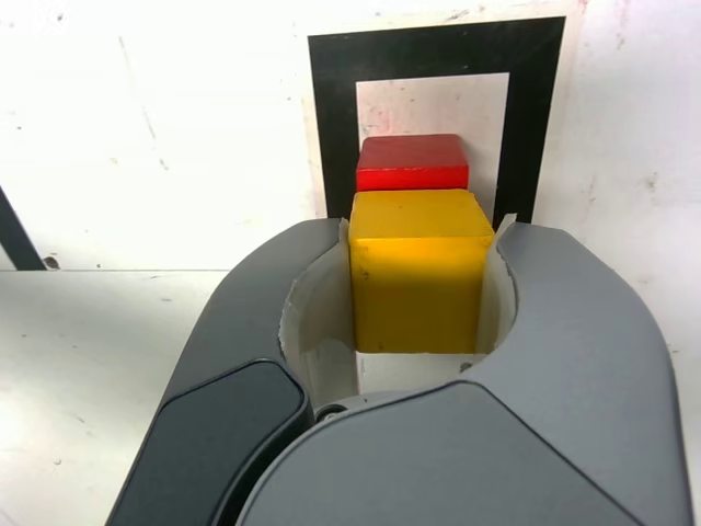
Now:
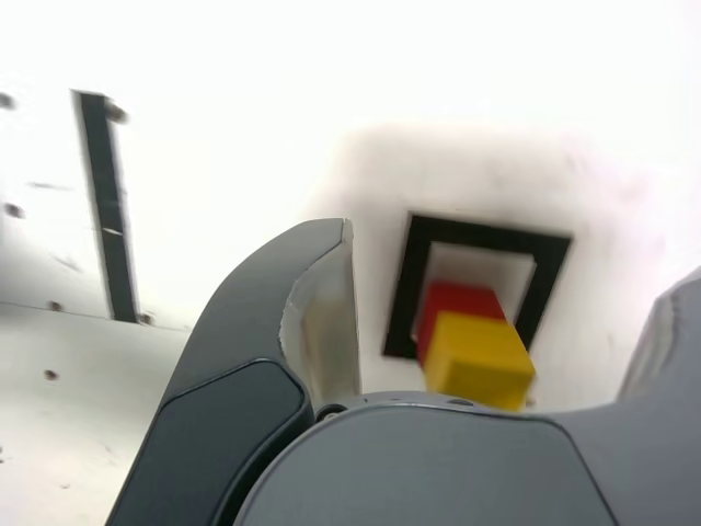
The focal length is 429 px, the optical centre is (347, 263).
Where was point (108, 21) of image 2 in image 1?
out of view
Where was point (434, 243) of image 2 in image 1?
[359, 85]
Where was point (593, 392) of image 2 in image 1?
[638, 270]
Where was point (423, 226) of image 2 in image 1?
[334, 57]
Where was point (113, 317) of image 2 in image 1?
[16, 267]
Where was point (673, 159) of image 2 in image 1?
out of view
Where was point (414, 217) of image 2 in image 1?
[316, 42]
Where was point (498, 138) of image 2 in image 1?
out of view
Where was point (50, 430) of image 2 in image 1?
[16, 406]
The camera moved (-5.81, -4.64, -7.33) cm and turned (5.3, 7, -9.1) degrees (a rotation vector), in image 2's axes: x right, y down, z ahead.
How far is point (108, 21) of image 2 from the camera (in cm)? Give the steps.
Match in image 1: out of view, so can't triangulate
Depth by eye ≈ 21.3 cm
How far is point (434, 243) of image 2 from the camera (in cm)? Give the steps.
Match in image 1: (359, 85)
Lens distortion: small
Corrected for the turn = (359, 85) rotated by (-5.3, -7, 9.1) degrees = (331, 130)
Shift in y = 130 - 243 = -113 px
Pixels from centre = 130 - 263 = -133 px
Depth = (focal length × move down - pixels from centre × move ahead) / shift = (429 × (-4.64) - (-133) × (-7.33)) / (-113) = (-1990.56 - 974.89) / (-113) = -2965.45 / (-113) = 26.2 cm
